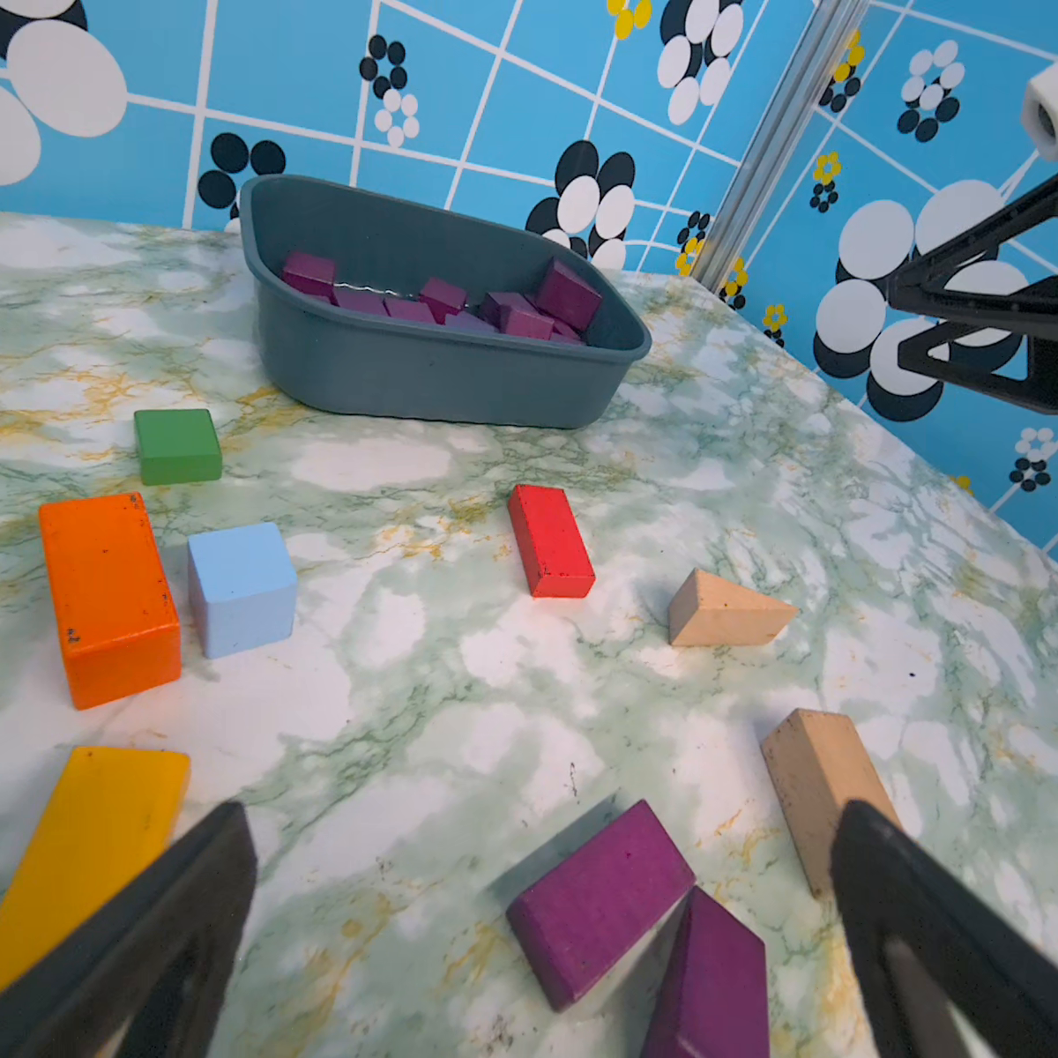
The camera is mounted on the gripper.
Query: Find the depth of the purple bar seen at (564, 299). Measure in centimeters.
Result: 44.0 centimeters
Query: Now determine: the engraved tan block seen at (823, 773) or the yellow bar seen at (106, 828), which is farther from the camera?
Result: the engraved tan block
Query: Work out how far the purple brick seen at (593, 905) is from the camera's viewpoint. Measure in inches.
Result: 7.2 inches
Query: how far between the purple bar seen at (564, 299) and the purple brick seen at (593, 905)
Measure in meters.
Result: 0.362 meters
